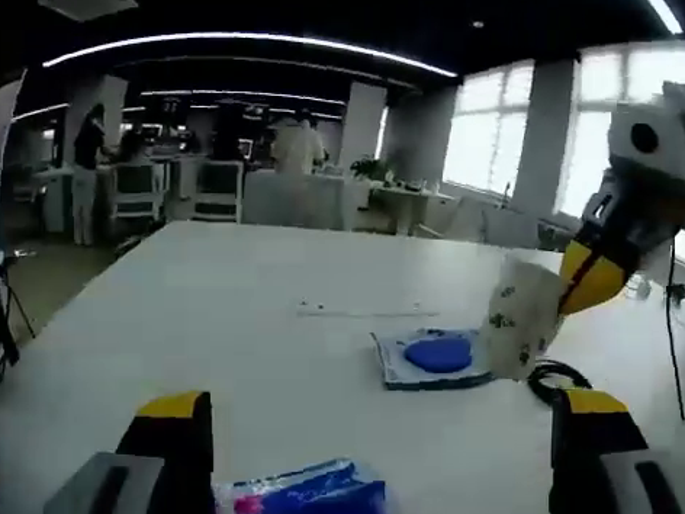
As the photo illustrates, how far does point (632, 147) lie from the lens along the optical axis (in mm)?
132

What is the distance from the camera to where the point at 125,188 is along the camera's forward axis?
88.19 inches

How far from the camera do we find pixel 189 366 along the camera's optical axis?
13.88 inches

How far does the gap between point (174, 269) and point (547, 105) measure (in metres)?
3.381

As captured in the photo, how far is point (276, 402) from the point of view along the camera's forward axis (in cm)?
32.1

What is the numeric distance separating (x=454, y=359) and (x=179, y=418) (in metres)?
0.397

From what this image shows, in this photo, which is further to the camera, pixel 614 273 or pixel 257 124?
pixel 257 124

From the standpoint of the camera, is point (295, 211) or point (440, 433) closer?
point (440, 433)

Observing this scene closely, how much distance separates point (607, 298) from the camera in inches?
5.41

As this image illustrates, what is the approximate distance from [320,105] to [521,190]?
14.439 ft

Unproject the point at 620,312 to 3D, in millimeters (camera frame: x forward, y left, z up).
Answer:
(624, -824, -171)

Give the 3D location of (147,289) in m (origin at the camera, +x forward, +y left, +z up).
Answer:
(0.522, 0.394, -0.063)

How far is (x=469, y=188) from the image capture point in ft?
12.532

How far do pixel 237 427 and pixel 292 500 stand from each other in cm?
11.0

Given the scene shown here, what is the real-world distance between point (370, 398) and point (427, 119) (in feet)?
18.423

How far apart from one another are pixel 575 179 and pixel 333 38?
3615 millimetres

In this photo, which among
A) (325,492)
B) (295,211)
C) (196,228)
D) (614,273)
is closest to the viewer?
(614,273)

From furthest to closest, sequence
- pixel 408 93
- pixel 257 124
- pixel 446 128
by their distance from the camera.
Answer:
pixel 408 93
pixel 446 128
pixel 257 124

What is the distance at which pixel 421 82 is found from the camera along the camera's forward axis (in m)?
4.919

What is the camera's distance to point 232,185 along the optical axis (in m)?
2.373

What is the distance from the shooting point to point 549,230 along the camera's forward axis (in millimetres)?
1959

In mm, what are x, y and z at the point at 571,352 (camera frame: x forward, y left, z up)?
(444, -429, -185)

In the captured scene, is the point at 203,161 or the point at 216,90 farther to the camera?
the point at 216,90
